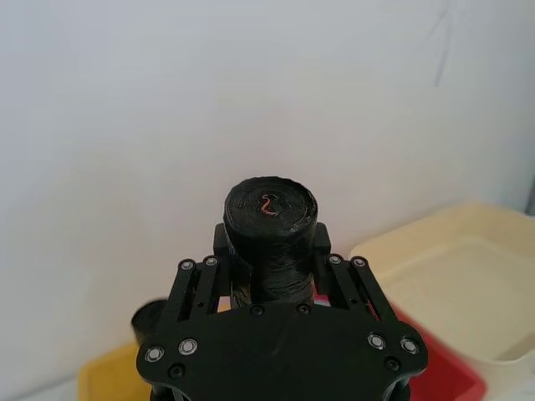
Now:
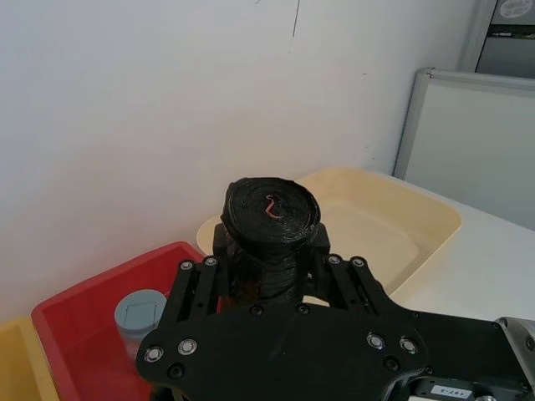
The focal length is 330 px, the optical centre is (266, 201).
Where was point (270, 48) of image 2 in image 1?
[436, 69]
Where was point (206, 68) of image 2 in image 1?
[380, 90]
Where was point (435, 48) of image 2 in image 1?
out of view
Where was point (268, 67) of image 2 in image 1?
[432, 87]
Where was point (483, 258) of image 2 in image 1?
out of view
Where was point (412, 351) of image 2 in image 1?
on the gripper
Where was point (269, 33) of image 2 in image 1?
[437, 56]
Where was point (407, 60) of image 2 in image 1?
out of view
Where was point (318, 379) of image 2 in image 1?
on the gripper
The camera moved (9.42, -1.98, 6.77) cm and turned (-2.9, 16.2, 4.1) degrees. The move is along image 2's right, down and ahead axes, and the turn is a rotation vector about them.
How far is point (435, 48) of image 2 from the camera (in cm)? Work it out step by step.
Same point in image 1: out of view, so can't triangulate
Depth: about 89.1 cm
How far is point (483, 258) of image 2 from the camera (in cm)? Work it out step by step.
Same point in image 1: out of view, so can't triangulate
Depth: about 57.6 cm
